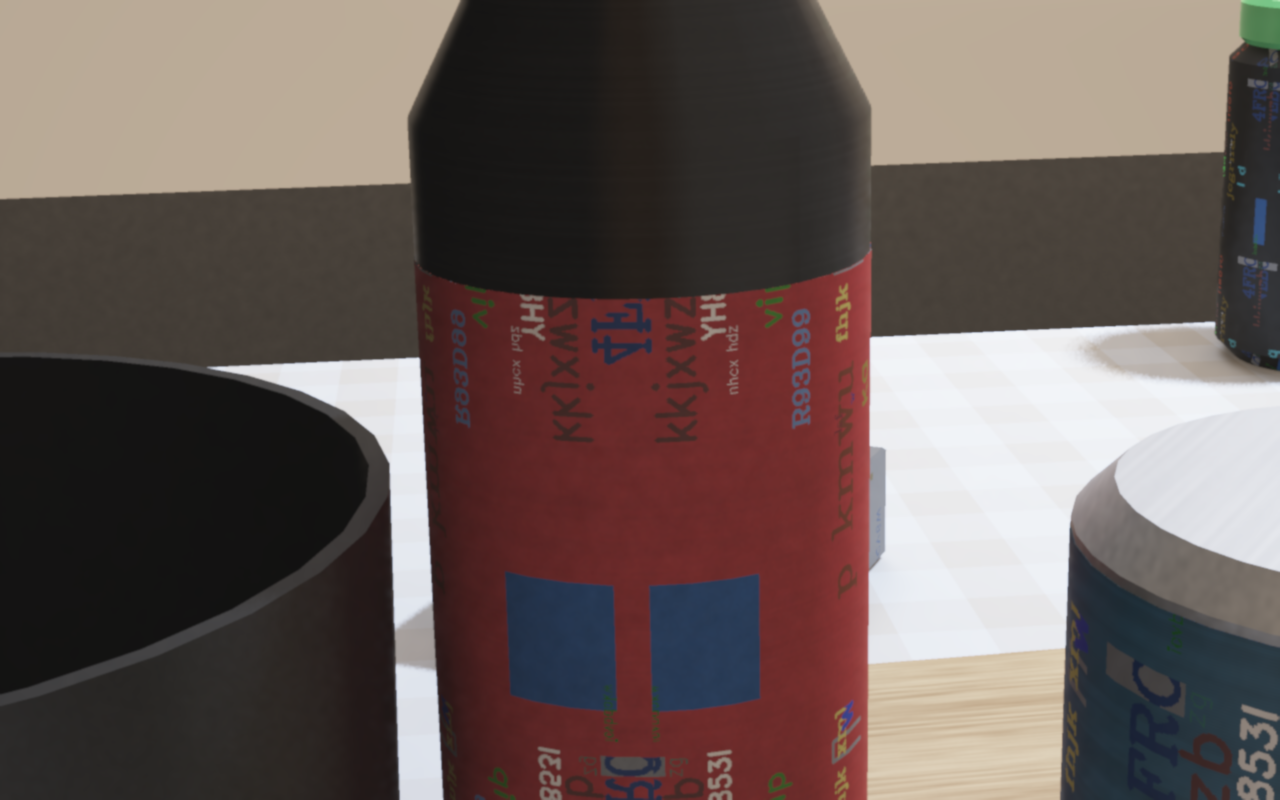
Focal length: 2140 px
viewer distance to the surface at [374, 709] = 28.8 centimeters
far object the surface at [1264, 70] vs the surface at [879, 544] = the surface at [1264, 70]
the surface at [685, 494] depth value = 29.2 centimeters
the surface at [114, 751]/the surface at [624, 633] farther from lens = the surface at [624, 633]
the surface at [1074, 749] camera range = 20.6 centimeters
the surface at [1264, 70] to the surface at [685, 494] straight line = 43.8 centimeters
